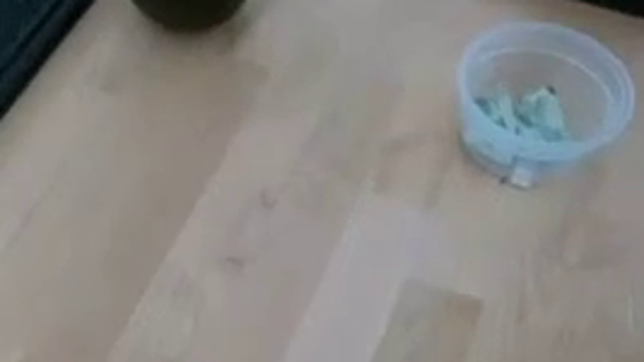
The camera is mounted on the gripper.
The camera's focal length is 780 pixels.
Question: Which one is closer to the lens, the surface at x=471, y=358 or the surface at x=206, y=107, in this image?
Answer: Pretty sure it's the surface at x=471, y=358.

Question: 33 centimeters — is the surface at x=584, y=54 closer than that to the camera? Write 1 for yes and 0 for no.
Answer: 0

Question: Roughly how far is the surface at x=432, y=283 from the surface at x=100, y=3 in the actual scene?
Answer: roughly 33.4 centimeters

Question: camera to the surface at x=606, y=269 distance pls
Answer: Its depth is about 49.2 centimeters.

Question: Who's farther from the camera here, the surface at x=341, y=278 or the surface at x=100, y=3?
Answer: The surface at x=100, y=3 is more distant.

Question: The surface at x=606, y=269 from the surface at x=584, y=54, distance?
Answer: I get 14.0 centimeters.

